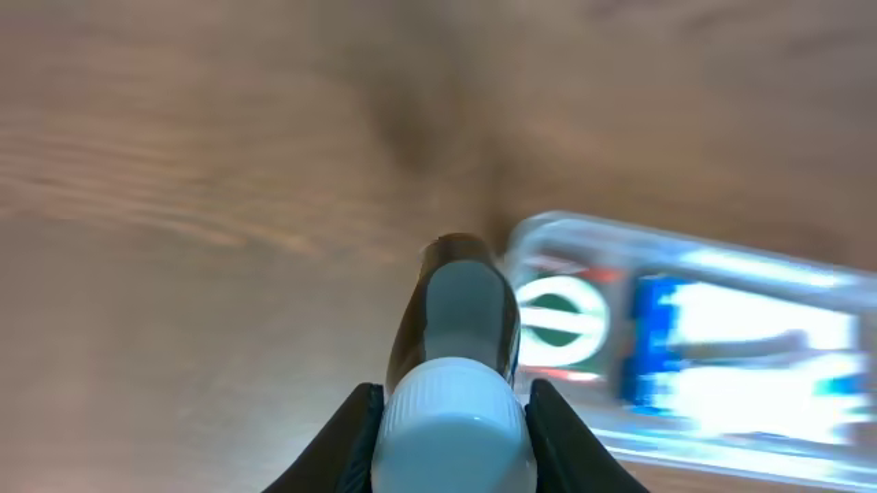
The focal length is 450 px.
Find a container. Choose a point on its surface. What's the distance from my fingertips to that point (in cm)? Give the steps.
Where the fingertips would meet: pixel (437, 404), depth ≈ 9.5 cm
Container: pixel (699, 337), depth ≈ 34.1 cm
Forward = object depth − fingertip depth = 34.1 − 9.5 = 24.6 cm
Right of the fingertips ≈ 20.0 cm
Down from the fingertips ≈ 3.6 cm
Straight-line distance = √(forward² + right² + down²) = √(24.6² + 20.0² + 3.6²) = 31.9 cm
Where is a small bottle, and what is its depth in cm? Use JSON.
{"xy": [452, 447], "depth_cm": 7.2}
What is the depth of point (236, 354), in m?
0.326
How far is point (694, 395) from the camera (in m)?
0.334
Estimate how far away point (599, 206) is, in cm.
37.9
